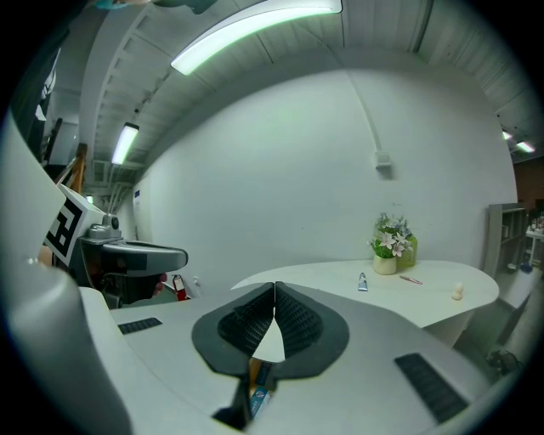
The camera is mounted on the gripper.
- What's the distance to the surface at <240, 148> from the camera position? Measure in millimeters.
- 950 millimeters
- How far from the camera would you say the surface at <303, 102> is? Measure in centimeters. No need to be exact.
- 74 centimeters
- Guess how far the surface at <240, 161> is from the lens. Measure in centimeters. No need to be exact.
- 96 centimeters
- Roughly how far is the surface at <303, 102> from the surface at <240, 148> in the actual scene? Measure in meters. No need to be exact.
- 0.60 meters
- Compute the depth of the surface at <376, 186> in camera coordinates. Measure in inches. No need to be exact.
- 25 inches
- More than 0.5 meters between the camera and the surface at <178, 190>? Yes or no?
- yes
